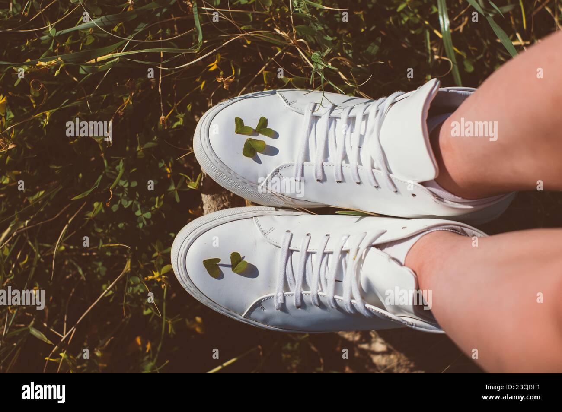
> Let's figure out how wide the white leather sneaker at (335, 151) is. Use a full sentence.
The real width of the white leather sneaker at (335, 151) is roughly 3.7 in.
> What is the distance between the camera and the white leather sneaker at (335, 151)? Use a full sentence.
The distance between the lens and the white leather sneaker at (335, 151) is 19.4 in.
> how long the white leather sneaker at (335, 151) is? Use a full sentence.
Judging from the image, the white leather sneaker at (335, 151) is about 10.7 in long.
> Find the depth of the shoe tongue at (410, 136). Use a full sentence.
The photo places the shoe tongue at (410, 136) at a depth of 17.0 in.
